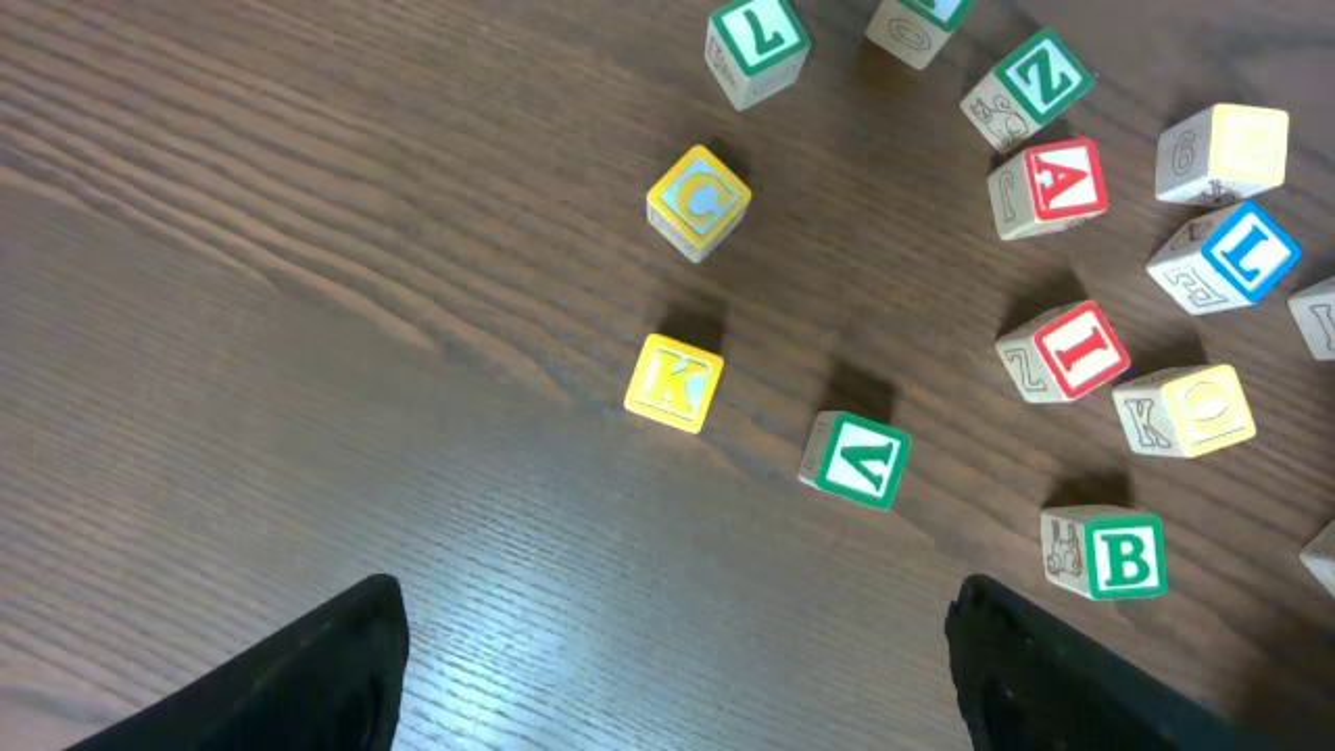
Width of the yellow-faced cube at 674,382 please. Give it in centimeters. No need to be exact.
approximately 3 centimeters
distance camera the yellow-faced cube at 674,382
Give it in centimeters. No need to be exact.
approximately 25 centimeters
